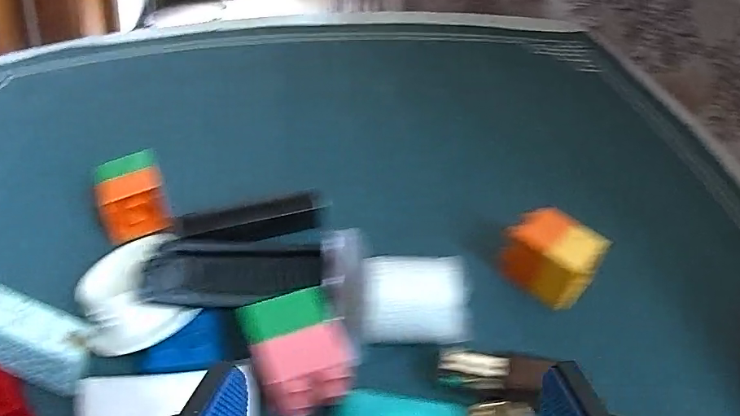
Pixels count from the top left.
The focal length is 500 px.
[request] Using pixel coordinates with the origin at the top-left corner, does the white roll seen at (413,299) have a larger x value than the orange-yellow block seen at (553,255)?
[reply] no
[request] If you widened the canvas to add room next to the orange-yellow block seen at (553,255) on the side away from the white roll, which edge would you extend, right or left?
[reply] right
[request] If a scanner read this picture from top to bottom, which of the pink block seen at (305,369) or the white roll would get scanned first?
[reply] the white roll
